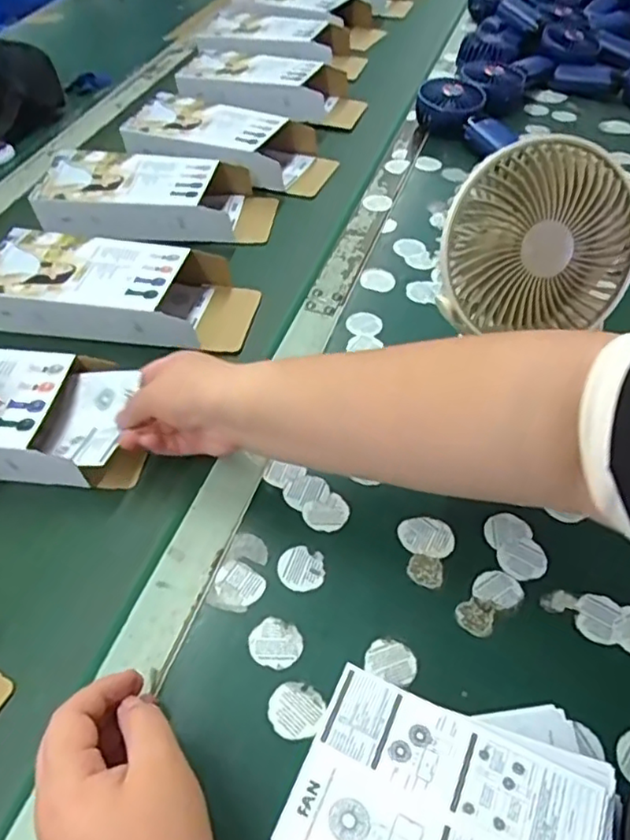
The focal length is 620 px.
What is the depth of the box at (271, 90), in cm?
85.8
